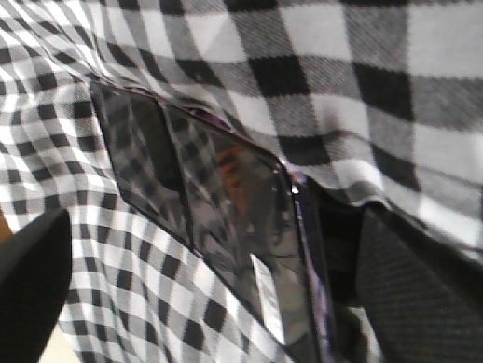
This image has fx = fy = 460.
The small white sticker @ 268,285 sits 4.0 cm from the gripper's fingertips.
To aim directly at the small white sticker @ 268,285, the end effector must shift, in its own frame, down.
